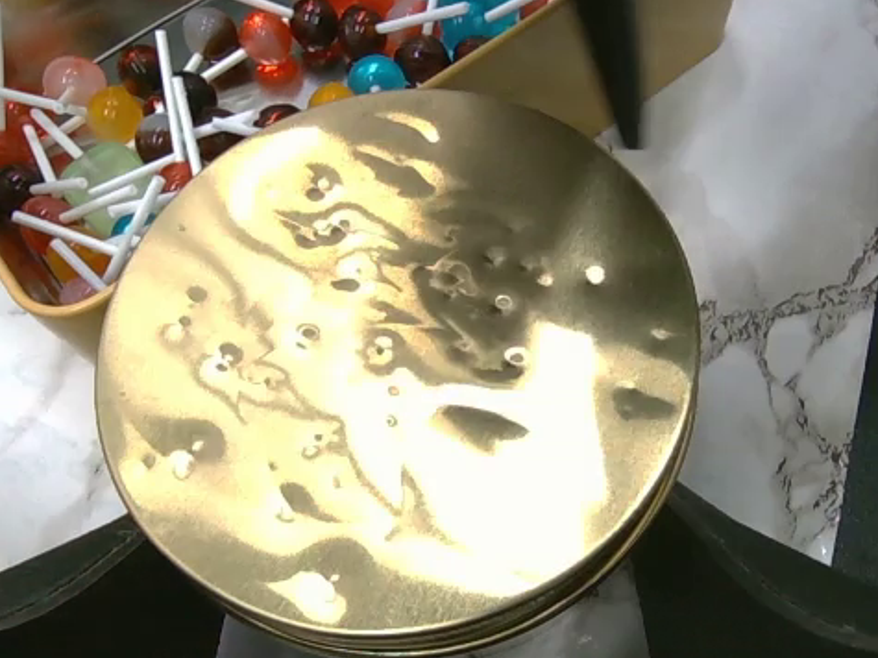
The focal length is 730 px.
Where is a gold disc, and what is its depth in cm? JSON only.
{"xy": [403, 374], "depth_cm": 9.3}
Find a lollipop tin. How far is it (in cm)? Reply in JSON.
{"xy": [690, 6], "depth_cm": 17.6}
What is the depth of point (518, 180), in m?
0.103
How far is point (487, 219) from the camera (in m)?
0.101
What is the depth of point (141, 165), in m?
0.178
